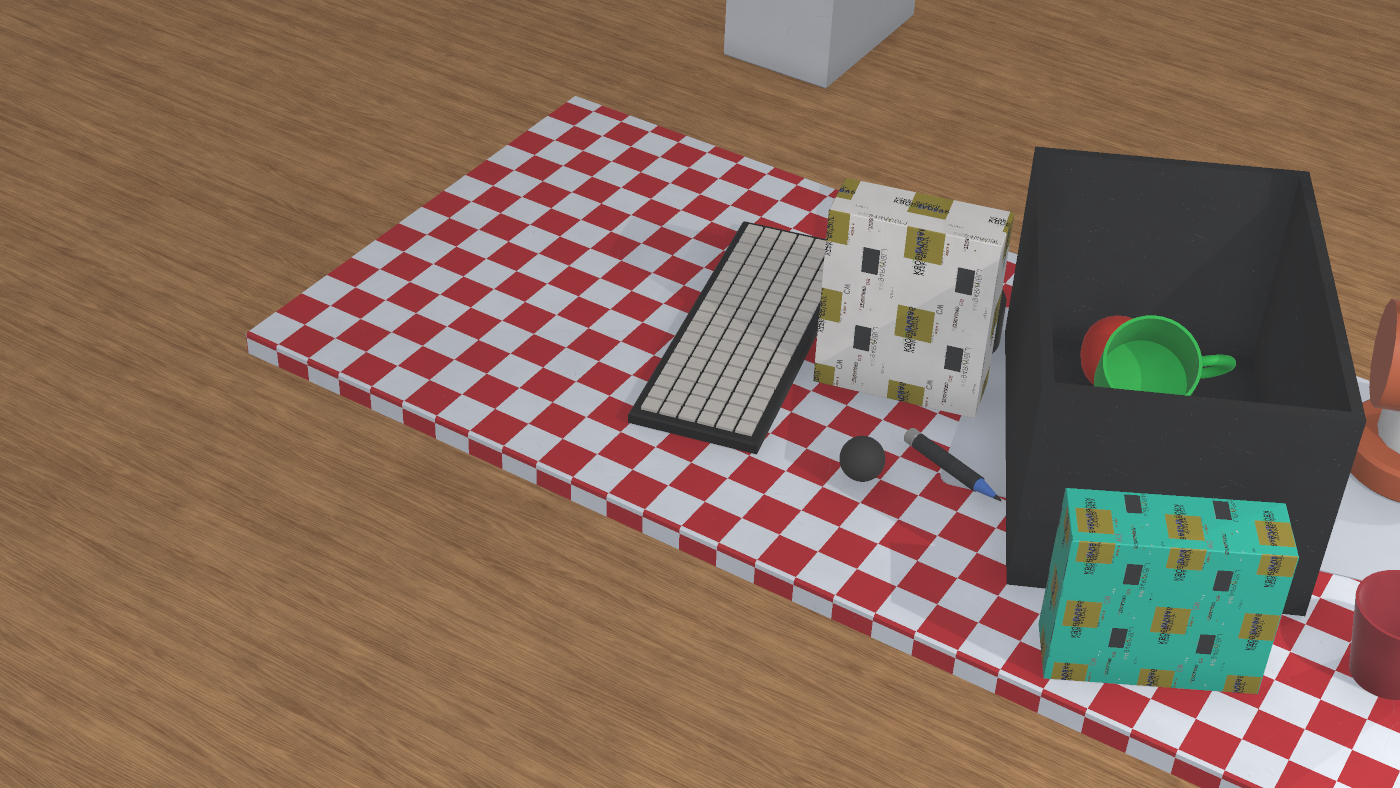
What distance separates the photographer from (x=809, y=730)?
247.7 centimetres

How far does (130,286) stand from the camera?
315.0cm

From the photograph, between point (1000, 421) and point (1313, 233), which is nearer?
point (1313, 233)

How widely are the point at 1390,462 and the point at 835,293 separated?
53.9cm

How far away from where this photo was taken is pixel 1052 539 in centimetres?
173.2

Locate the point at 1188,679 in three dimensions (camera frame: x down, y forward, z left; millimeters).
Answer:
(238, 1673, -407)

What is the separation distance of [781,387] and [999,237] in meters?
0.267

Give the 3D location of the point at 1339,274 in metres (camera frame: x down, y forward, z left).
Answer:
(-0.196, 3.300, -1.050)

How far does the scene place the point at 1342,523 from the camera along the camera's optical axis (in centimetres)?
185.1

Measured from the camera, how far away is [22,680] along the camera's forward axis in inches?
98.19

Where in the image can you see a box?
(911,296)

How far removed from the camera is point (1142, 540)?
1590 millimetres

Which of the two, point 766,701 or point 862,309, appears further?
point 766,701

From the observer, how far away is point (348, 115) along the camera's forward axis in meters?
3.578

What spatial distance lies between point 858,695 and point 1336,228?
1.410 meters

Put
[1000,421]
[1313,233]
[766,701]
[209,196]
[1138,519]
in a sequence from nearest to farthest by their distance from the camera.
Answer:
[1138,519]
[1313,233]
[1000,421]
[766,701]
[209,196]

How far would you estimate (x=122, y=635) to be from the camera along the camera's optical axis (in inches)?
100.80

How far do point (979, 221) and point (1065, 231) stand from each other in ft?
0.508
